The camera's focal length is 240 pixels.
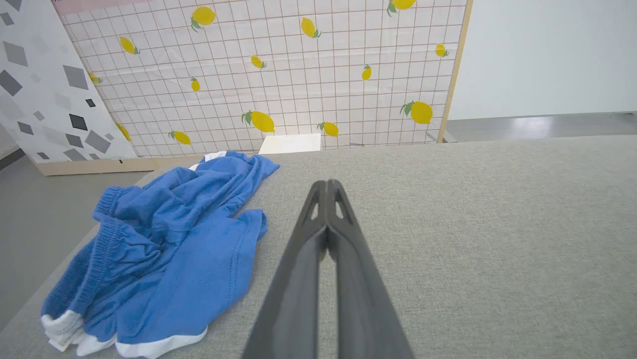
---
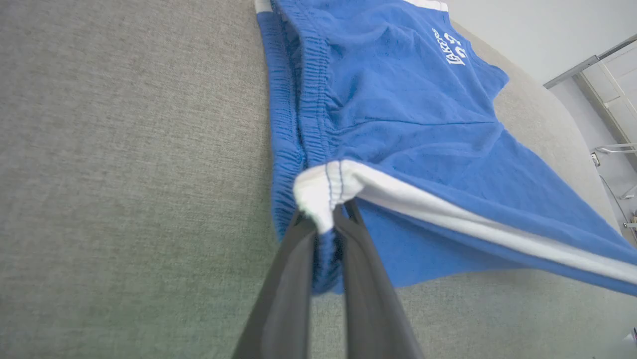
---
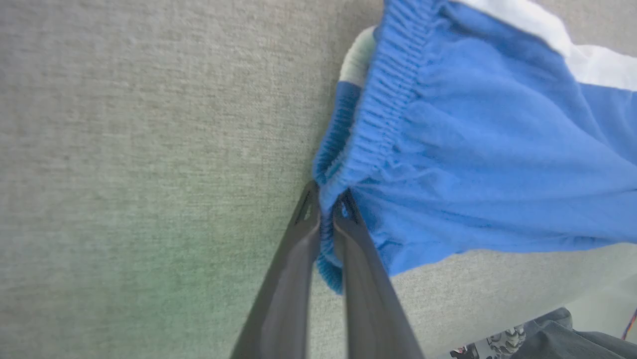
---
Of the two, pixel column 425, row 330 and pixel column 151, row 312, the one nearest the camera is pixel column 151, row 312.
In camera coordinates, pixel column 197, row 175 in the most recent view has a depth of 9.1cm.
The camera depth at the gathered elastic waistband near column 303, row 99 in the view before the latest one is 14.8cm.
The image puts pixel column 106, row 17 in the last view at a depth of 7.7cm.
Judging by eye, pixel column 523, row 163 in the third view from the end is 34.1cm from the camera.
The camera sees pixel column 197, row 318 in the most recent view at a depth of 10.0cm.
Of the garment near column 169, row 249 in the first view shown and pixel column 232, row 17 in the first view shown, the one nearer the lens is the garment near column 169, row 249 in the first view shown.
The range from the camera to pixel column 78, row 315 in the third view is 8.7cm.
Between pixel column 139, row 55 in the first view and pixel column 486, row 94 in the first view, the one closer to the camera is pixel column 139, row 55 in the first view.
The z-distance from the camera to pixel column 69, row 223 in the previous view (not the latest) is 9.4cm.
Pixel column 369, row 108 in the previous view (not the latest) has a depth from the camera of 16.7cm.
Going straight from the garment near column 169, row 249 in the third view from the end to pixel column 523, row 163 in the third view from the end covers 46.3cm.
